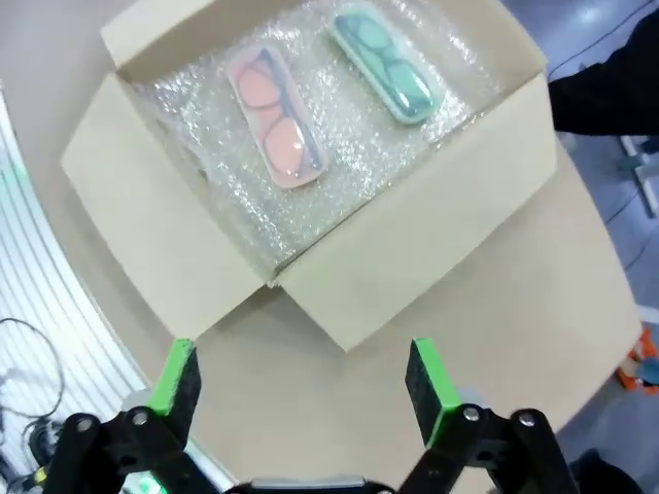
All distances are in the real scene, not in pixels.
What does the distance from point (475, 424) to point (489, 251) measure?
361 mm

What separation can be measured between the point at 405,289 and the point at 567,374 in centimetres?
29.7

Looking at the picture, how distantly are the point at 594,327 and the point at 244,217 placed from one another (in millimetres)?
490

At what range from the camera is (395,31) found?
1.258 ft

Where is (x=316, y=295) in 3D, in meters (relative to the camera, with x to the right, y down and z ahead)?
(-0.012, 0.035, 0.317)

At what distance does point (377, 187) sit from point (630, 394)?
6.737 feet

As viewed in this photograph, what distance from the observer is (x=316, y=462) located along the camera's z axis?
0.40 m

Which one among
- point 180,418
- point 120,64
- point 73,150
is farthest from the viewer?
point 73,150

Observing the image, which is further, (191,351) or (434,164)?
(434,164)

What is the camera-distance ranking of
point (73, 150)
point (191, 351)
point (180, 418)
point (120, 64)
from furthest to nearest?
1. point (73, 150)
2. point (120, 64)
3. point (191, 351)
4. point (180, 418)

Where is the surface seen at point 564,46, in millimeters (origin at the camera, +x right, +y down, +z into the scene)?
(1161, -1030, 1379)

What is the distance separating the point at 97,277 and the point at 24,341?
33.7cm

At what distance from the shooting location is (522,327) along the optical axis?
42.1 cm

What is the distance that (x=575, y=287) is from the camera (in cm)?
42.7

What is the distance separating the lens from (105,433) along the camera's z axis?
0.08 m

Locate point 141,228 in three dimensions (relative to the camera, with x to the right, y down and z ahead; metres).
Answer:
(-0.168, -0.023, 0.303)

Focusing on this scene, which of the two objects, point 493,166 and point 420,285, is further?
point 420,285

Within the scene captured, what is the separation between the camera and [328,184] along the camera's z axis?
389 mm

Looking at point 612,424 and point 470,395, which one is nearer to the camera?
point 470,395

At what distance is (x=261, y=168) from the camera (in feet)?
1.26

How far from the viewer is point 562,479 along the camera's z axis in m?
0.07

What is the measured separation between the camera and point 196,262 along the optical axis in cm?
29.6

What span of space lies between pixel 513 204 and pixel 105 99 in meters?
0.43
